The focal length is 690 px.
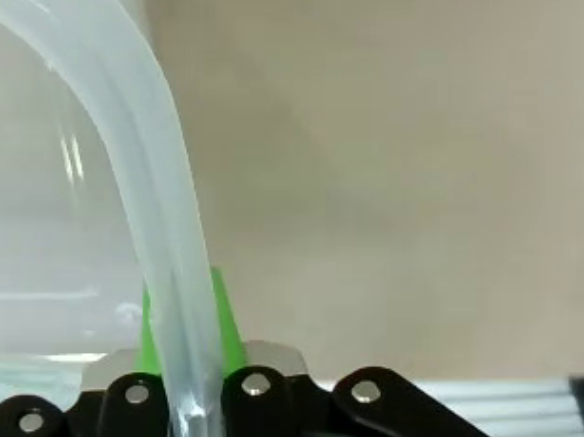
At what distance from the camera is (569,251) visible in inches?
9.58

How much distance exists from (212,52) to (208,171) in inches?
1.65

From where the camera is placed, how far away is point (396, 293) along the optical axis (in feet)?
0.83

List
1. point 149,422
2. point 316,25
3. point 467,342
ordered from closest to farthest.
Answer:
point 149,422 → point 316,25 → point 467,342

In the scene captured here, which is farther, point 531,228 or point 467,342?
point 467,342

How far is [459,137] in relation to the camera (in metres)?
0.21

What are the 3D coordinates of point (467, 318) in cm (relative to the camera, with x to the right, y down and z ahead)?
(6.9, 3.9, 26.4)

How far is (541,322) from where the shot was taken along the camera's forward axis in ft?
0.88

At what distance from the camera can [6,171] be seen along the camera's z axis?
7.31 inches

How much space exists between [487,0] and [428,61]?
2.5 centimetres

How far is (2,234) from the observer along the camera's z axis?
20.0cm

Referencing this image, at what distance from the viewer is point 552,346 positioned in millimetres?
277

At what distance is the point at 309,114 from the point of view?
0.668 ft

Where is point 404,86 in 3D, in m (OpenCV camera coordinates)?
(0.033, -0.038, 0.198)

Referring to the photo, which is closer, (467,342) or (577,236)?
(577,236)

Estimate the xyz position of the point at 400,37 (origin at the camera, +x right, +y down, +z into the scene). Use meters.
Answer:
(0.031, -0.050, 0.188)

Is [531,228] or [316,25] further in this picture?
[531,228]

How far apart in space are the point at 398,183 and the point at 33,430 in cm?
14.9

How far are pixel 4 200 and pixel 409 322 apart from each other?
0.15 meters

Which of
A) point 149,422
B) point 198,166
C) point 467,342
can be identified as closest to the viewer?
point 149,422

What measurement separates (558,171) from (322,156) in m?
0.08

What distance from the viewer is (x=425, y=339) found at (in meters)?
0.27

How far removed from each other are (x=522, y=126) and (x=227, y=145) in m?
0.09
